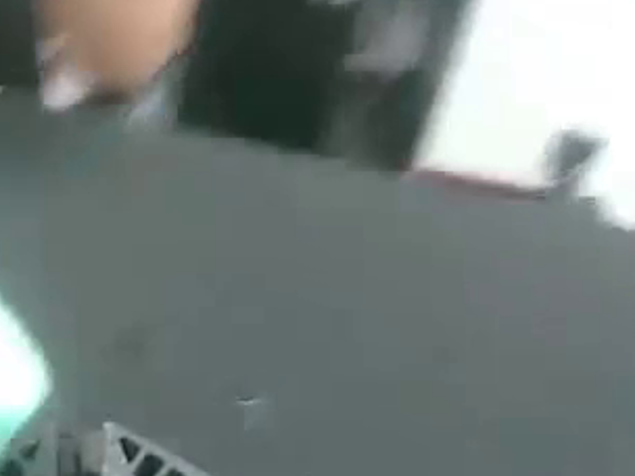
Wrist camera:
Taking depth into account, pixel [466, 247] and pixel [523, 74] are 132.9cm apart.
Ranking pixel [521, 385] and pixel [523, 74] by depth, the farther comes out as pixel [523, 74].
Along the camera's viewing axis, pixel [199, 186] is 40.2cm out.
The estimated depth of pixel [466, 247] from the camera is 39.5cm.
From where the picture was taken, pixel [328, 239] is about 38.5cm away.
